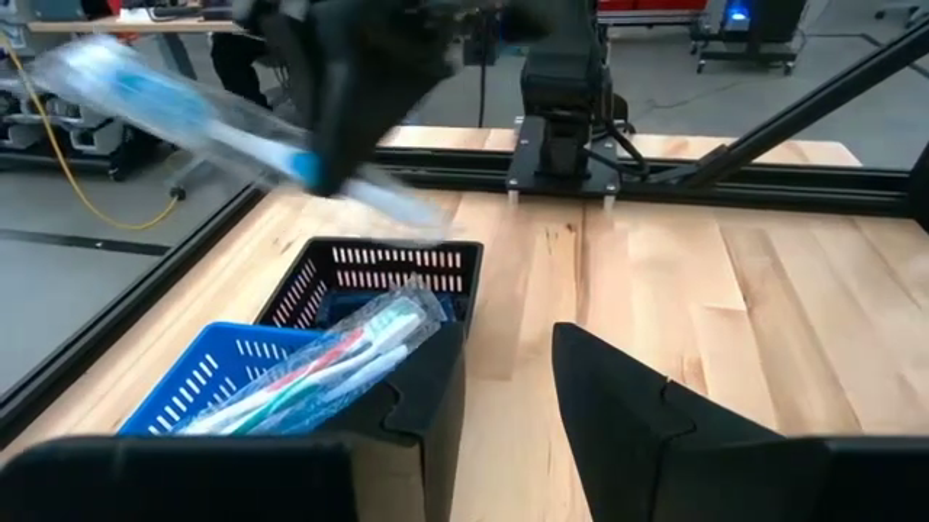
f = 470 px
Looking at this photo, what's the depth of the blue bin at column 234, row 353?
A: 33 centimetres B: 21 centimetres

A

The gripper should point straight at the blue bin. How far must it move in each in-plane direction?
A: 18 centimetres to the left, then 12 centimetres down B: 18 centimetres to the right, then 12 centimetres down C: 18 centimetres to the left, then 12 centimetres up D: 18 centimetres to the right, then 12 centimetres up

A

